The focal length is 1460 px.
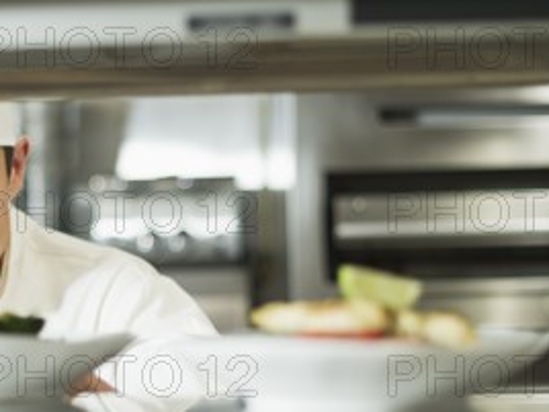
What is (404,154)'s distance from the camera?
2.74 m

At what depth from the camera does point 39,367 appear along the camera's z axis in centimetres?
87

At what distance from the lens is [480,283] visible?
2.66m

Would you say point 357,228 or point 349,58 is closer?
point 349,58

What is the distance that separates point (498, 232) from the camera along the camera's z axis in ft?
8.78

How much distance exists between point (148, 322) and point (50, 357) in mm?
570

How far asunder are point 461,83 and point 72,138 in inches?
85.6

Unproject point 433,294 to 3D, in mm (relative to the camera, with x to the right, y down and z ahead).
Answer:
(286, 160, 2655)

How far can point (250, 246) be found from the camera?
2942 millimetres

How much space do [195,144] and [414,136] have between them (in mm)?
590

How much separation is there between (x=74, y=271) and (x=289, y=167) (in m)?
1.34

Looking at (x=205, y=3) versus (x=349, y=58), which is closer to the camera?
(x=205, y=3)

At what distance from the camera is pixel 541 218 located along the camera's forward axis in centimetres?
267

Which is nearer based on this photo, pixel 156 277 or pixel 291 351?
pixel 291 351

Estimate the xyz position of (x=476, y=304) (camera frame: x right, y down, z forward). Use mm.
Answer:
(364, 178, 2659)

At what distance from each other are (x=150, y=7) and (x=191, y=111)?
230cm

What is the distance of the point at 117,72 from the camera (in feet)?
3.56

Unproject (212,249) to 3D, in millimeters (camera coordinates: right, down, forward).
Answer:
(-119, 82, 2765)

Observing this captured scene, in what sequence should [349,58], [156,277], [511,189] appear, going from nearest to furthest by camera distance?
[349,58] < [156,277] < [511,189]

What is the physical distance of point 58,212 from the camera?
2.98 metres

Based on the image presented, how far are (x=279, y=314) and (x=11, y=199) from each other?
739 millimetres

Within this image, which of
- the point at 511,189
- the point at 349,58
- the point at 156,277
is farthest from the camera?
the point at 511,189

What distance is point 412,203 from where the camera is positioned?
269 centimetres
